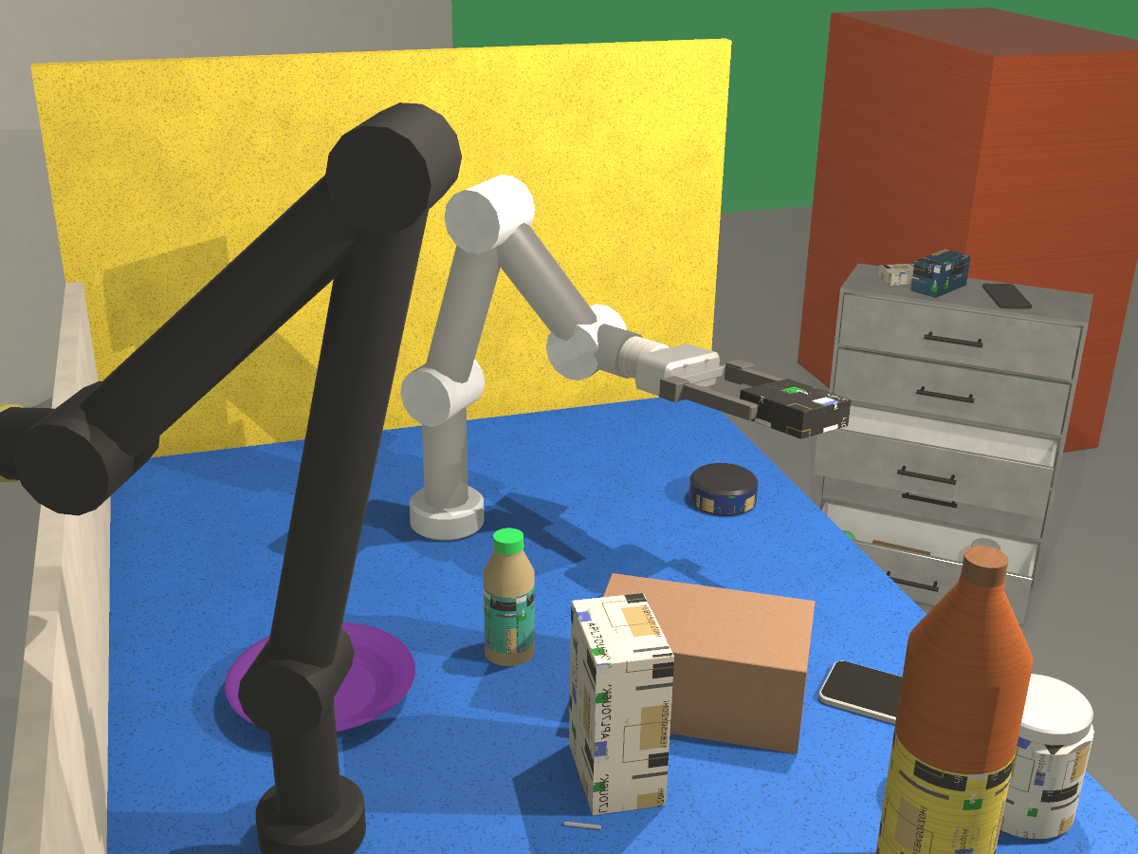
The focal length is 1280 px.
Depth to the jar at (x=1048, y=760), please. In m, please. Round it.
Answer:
1.0m, roughly.
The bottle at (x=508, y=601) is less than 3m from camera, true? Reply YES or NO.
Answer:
YES
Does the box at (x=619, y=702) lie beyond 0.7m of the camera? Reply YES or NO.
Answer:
YES
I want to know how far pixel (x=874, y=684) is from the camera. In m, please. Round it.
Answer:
Looks like 1.3m.
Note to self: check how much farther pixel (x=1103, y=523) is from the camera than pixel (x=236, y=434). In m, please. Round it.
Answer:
Around 1.7m deeper.
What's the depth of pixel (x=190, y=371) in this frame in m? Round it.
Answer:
It's roughly 0.8m from the lens.
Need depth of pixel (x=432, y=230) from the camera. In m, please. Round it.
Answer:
I'd say 1.7m.
